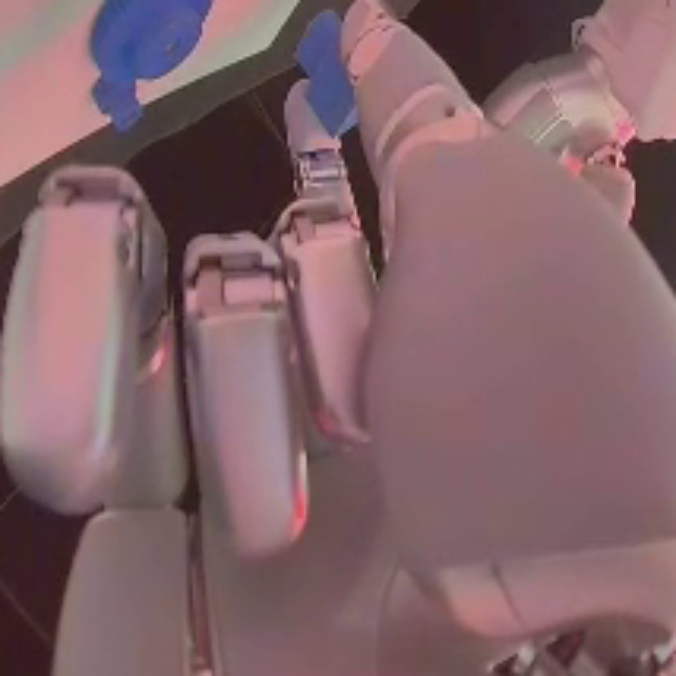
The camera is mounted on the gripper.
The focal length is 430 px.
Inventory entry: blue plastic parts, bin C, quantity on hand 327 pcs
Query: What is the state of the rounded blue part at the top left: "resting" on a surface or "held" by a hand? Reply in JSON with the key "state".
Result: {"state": "resting"}
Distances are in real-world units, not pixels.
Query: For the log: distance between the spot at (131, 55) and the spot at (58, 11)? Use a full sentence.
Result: Measured in 3D, the distance from the spot at (131, 55) to the spot at (58, 11) is 3.9 centimetres.
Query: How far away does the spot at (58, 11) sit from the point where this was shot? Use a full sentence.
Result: The z-distance from the camera to the spot at (58, 11) is 12.5 centimetres.
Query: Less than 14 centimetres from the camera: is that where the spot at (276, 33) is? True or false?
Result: false
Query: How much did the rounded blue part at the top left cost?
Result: The photo can't show what the blue part cost, so I can't tell.
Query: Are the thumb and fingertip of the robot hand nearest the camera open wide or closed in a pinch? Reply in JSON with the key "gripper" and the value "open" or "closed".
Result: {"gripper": "closed"}
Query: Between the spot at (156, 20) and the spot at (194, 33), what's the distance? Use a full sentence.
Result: The spot at (156, 20) and the spot at (194, 33) are 2.5 centimetres apart.
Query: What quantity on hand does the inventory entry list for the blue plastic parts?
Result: 327 pcs
